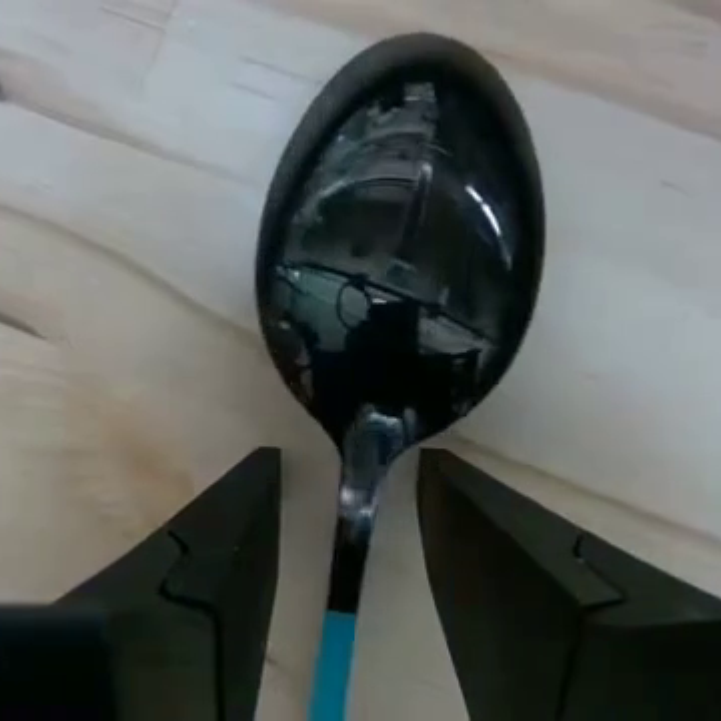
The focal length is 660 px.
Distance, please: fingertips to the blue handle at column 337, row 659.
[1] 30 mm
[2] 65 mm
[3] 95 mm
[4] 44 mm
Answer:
[1] 30 mm
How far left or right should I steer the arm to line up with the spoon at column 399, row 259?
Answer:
4 mm right.
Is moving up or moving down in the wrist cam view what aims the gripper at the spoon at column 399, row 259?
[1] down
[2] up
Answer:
[2] up
